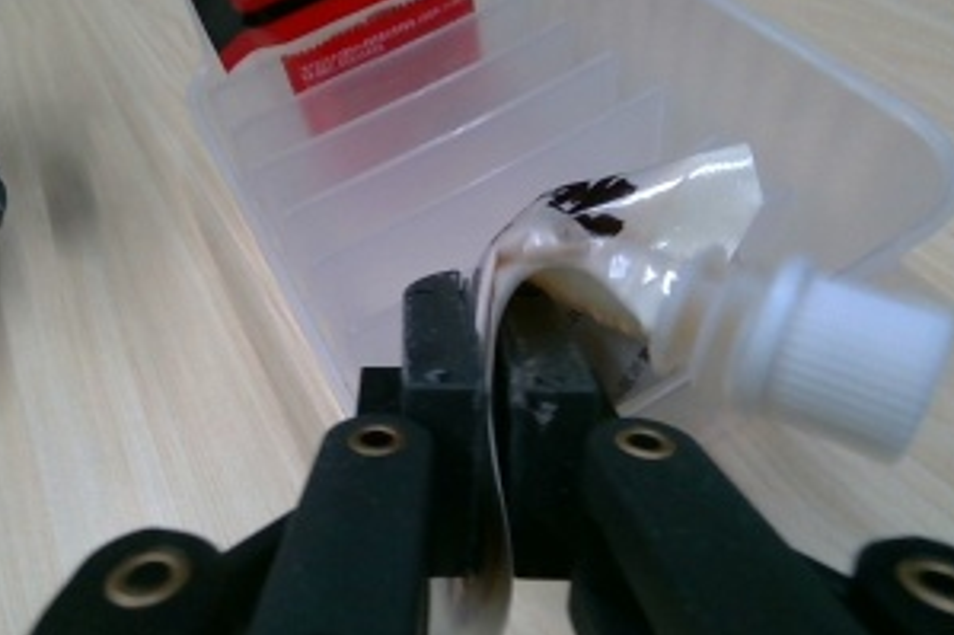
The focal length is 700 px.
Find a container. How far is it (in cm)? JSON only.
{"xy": [623, 74], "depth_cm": 24.0}
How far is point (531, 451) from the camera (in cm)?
7.4
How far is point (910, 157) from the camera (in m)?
0.162
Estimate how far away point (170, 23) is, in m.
0.414
